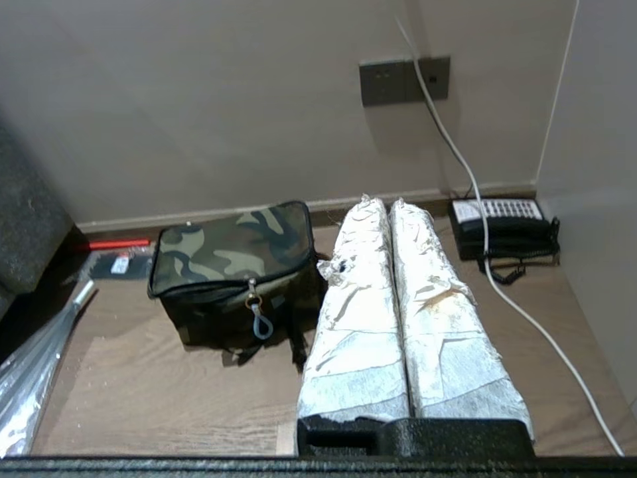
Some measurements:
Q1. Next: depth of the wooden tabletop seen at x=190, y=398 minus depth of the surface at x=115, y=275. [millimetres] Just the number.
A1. -263

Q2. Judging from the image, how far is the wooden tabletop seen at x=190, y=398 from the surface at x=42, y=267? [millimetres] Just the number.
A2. 461

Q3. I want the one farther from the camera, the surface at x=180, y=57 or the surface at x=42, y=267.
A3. surface at x=42, y=267

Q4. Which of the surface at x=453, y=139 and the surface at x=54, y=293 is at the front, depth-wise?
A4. surface at x=453, y=139

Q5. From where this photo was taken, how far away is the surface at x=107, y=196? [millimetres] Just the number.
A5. 1070

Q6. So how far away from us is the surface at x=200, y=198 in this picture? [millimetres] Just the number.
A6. 1067

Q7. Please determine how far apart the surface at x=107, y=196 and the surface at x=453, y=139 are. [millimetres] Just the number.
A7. 826

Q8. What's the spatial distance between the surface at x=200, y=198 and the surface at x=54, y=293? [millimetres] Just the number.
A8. 415

